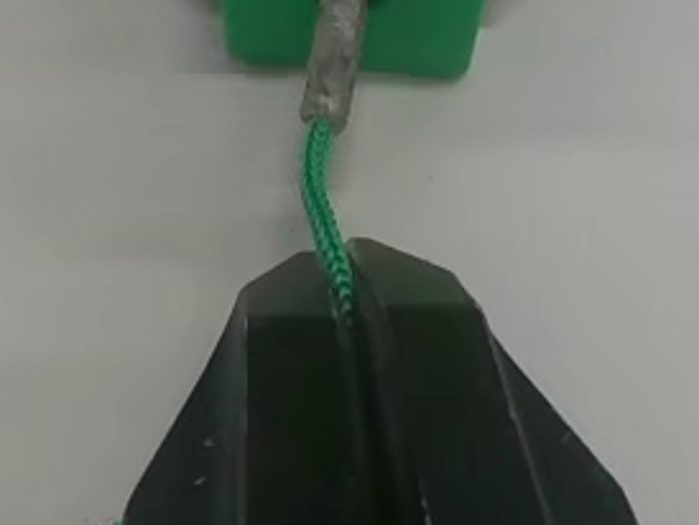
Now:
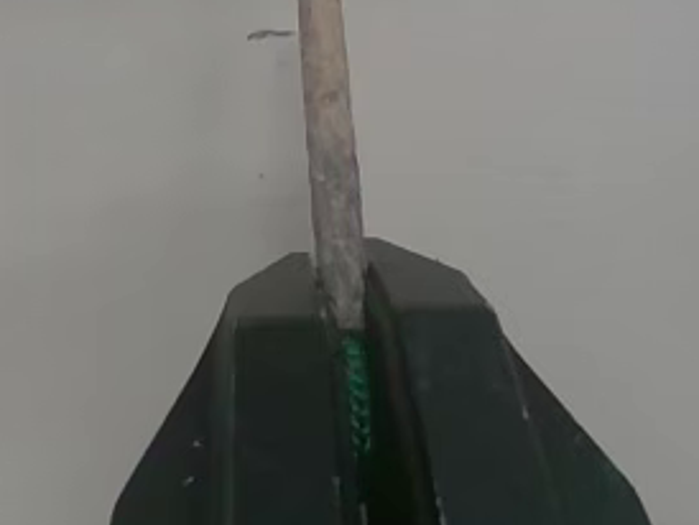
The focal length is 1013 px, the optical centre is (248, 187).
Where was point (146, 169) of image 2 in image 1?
[156, 34]
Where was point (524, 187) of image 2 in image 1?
[537, 90]
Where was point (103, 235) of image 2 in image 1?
[102, 90]
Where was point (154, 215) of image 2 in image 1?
[156, 76]
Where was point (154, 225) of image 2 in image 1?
[155, 86]
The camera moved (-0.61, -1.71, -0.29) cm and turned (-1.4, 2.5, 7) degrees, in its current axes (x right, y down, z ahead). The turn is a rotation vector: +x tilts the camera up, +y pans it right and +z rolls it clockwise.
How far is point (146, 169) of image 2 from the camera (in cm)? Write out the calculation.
Match in image 1: (156, 34)
Lens distortion: small
Without the rotation = (156, 34) rotated by (1.4, -2.5, -7) degrees = (91, 23)
Shift in y = 23 - 169 = -146 px
Pixels from centre = 23 - 187 = -164 px
Depth = (focal length · move down - pixels from centre · move ahead) / shift = (1013 · (-1.71) - (-164) · (-0.29)) / (-146) = (-1732.23 - 47.56) / (-146) = -1779.79 / (-146) = 12.2 cm
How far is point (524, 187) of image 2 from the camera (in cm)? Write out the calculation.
Match in image 1: (537, 90)
Lens distortion: small
Without the rotation = (537, 90) rotated by (1.4, -2.5, -7) degrees = (475, 35)
Shift in y = 35 - 187 = -152 px
Pixels from centre = 35 - 187 = -152 px
Depth = (focal length · move down - pixels from centre · move ahead) / shift = (1013 · (-1.71) - (-152) · (-0.29)) / (-152) = (-1732.23 - 44.08) / (-152) = -1776.31 / (-152) = 11.7 cm
